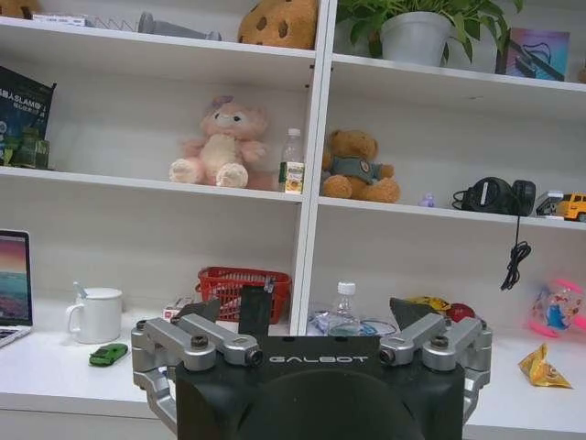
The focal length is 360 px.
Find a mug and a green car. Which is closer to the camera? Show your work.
Mug: pixel (96, 312), depth ~ 70.6 cm
Green car: pixel (108, 353), depth ~ 63.2 cm
Depths: 63.2 < 70.6
Closer: green car
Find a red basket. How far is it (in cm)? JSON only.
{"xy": [222, 283], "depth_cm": 90.8}
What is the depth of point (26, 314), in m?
0.73
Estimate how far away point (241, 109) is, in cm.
98.4
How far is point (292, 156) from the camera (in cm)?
94.6
